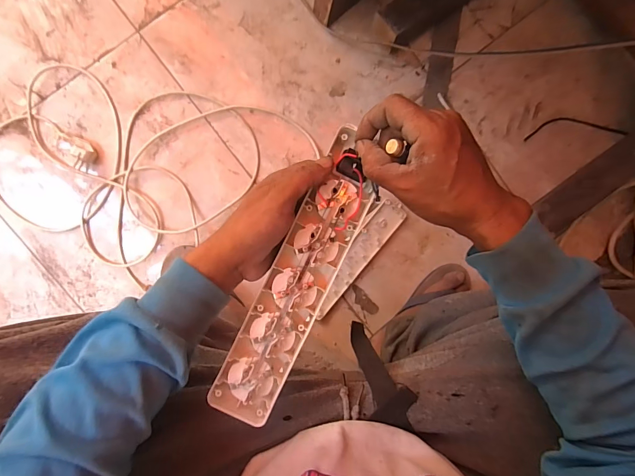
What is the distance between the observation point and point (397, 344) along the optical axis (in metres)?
0.610

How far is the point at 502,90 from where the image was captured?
72.6 cm

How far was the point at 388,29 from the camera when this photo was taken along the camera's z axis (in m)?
0.624

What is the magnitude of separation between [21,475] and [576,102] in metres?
0.983

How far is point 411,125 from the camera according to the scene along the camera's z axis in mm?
262

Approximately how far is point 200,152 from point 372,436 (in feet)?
1.813

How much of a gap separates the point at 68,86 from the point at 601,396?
861 mm

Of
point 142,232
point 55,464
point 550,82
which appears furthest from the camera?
point 550,82

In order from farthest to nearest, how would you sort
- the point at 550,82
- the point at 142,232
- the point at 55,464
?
the point at 550,82, the point at 142,232, the point at 55,464

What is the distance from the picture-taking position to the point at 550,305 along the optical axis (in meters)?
0.263

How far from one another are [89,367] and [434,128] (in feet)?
0.963

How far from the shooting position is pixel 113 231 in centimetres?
66.4

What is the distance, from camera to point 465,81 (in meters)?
0.717

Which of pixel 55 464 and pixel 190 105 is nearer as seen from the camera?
pixel 55 464

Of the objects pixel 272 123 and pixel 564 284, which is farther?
pixel 272 123

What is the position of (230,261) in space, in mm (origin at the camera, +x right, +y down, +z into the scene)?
(-69, 19, 285)

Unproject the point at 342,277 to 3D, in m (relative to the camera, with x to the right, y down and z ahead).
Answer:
(0.050, 0.077, 0.704)

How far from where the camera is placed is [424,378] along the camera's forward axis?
1.278 ft

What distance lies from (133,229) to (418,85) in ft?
2.026

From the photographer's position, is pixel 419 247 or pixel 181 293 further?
pixel 419 247

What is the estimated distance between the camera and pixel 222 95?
26.41 inches

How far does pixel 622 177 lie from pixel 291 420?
665 mm

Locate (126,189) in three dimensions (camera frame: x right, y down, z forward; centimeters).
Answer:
(-35.2, -9.0, 65.7)
